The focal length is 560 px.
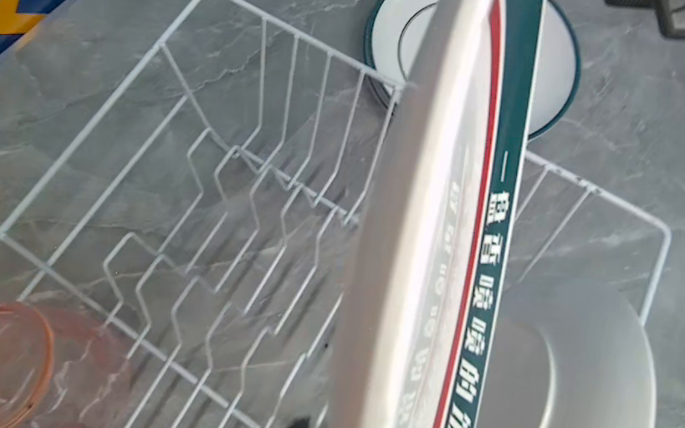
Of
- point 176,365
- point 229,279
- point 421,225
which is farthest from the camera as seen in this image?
point 229,279

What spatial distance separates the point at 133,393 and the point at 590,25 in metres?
0.48

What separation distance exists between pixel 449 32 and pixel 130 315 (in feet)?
1.27

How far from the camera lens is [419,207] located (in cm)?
7.5

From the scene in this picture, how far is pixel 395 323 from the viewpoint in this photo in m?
0.07

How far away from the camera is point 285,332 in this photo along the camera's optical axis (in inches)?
16.37

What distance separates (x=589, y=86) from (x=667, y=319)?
189 millimetres

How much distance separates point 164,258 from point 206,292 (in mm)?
41

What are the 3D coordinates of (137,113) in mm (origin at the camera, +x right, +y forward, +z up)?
(-176, 470, 82)

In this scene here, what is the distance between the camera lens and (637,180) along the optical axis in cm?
46.6

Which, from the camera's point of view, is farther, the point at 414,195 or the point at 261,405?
the point at 261,405

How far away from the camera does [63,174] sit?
45.0 centimetres

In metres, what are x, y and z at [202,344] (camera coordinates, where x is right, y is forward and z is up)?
(-0.100, 0.410, -0.084)

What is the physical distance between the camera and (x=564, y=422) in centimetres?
27.0

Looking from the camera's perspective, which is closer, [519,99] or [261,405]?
[519,99]

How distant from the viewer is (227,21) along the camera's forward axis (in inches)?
19.85

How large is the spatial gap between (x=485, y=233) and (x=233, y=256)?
27.5 centimetres

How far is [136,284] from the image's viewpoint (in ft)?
1.39

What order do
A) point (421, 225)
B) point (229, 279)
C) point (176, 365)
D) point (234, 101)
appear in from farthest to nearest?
point (234, 101) → point (229, 279) → point (176, 365) → point (421, 225)

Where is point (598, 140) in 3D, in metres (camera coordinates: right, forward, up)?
(0.216, 0.477, 0.060)

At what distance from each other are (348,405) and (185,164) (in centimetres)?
40.9

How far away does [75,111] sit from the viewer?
46.8 centimetres
